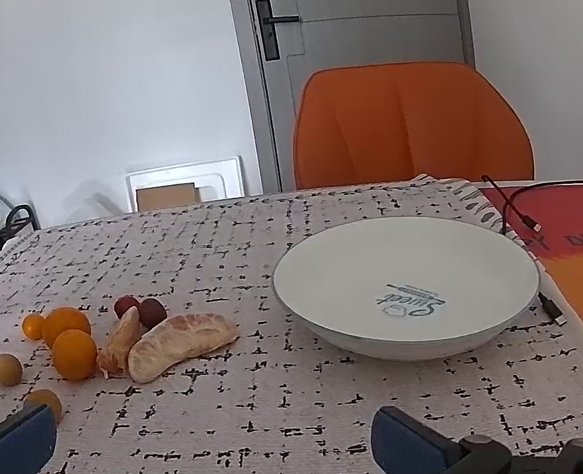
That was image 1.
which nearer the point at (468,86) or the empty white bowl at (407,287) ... The empty white bowl at (407,287).
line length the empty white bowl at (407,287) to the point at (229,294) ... 15.7cm.
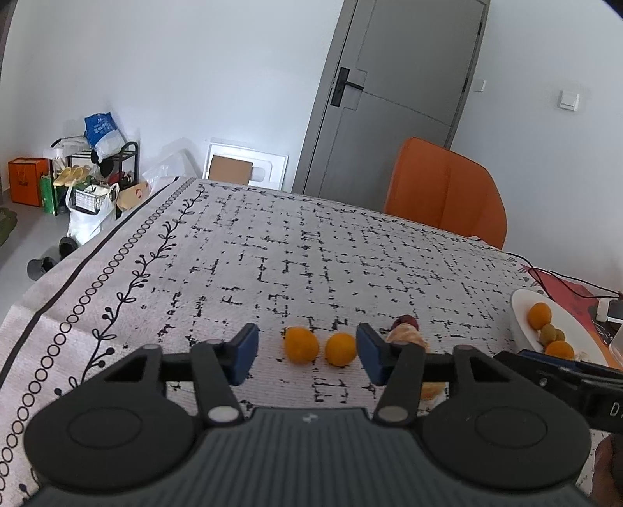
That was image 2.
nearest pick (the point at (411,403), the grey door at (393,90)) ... The point at (411,403).
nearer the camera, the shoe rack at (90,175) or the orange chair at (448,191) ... The orange chair.
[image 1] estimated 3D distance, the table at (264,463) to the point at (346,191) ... 47.8cm.
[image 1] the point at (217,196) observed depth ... 193.7cm.
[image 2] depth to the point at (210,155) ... 153.0cm.
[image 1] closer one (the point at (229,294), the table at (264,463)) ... The table at (264,463).
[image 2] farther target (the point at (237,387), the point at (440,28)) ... The point at (440,28).
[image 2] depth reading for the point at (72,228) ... 120.2cm.
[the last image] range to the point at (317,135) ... 154.0cm.
